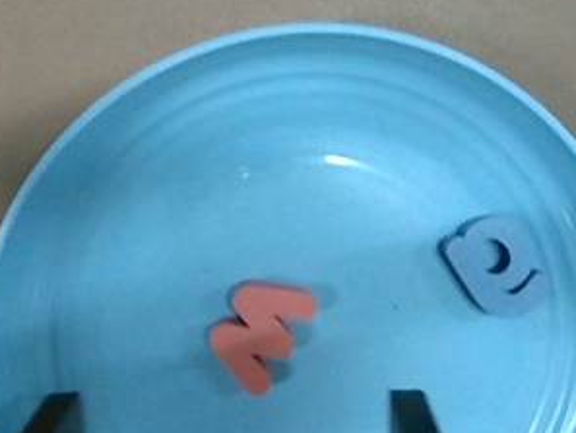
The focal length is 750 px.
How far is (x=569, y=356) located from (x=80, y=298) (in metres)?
0.153

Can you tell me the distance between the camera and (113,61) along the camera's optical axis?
0.228 meters

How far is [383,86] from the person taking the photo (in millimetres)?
221

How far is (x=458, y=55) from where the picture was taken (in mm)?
204

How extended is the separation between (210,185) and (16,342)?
73 millimetres

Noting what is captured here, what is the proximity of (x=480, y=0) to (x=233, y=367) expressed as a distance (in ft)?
0.448

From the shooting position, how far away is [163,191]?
0.229 meters

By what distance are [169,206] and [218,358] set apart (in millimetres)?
50

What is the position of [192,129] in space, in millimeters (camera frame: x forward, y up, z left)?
(223, 26, 28)

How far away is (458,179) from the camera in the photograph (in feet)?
0.759

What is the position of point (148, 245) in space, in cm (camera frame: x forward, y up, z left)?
(23.3, -0.9, 4.3)

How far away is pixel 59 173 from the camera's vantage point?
210mm

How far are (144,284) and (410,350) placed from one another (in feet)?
0.282

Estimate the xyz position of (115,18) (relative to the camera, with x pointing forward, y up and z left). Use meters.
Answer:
(0.226, 0.061, 0.053)

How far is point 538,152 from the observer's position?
221mm

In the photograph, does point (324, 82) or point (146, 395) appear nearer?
point (324, 82)

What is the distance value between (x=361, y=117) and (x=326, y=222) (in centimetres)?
3.4

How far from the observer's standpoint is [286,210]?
23.3 cm

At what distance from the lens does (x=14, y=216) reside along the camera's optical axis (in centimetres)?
20.8
